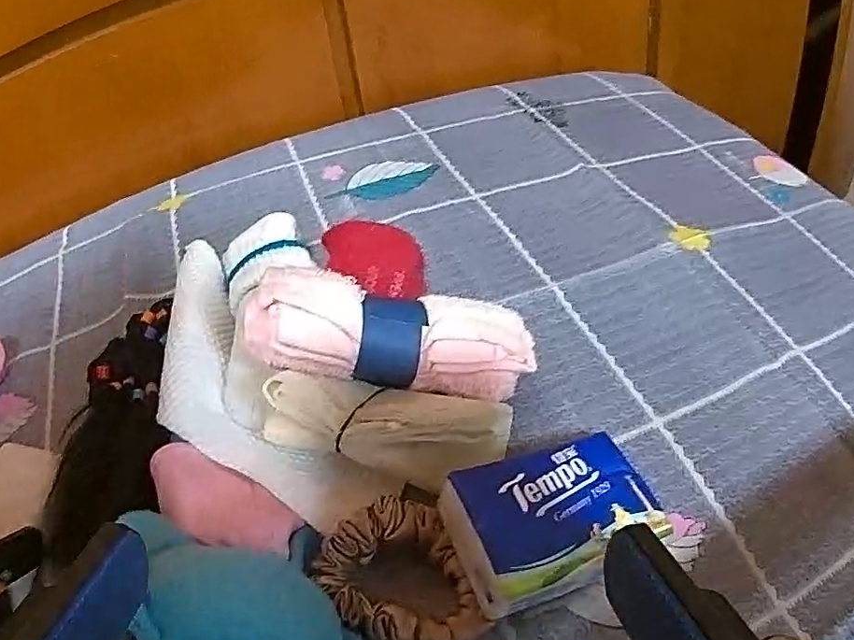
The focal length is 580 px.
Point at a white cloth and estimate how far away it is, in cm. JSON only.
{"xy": [405, 433], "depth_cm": 23.3}
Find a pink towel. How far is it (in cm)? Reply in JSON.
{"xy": [301, 320], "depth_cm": 23.8}
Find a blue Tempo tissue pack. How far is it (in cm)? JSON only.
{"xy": [529, 522], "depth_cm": 18.7}
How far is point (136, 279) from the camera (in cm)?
37.8
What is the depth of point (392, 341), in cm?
24.7
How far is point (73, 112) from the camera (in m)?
0.42
